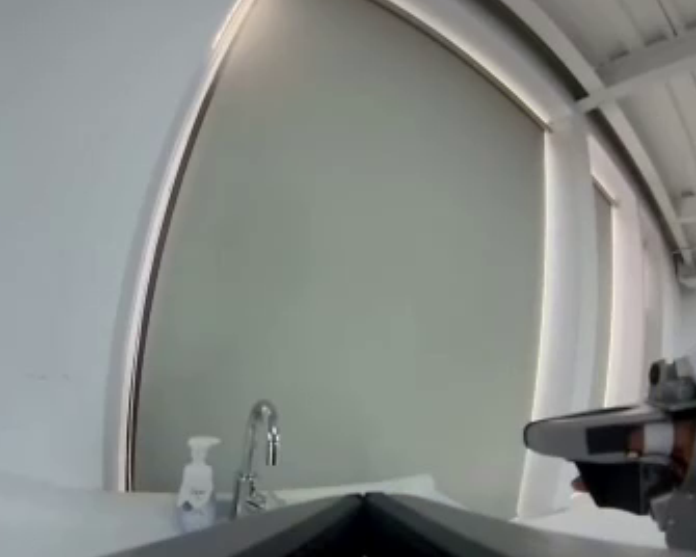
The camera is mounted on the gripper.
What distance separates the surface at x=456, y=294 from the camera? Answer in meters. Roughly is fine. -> About 1.05 m from the camera.
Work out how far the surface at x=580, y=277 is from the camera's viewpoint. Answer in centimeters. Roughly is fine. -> About 127 cm.
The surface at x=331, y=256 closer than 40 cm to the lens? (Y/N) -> N
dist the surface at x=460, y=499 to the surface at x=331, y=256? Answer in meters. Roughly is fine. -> Around 0.99 m, point to point.
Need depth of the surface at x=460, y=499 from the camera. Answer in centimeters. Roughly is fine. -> Close to 94 cm.
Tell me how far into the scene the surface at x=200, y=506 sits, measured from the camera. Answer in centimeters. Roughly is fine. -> 38 cm, roughly.
